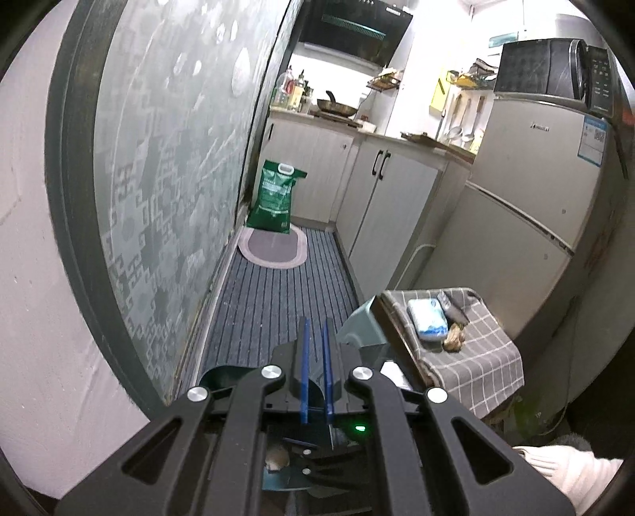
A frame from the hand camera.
measured depth of the spot at pixel (x=306, y=65) (centimeters) ... 142
viewer distance to the spot at pixel (x=403, y=180) (centimeters) ... 84
distance camera to the spot at pixel (x=172, y=330) (centimeters) ... 43
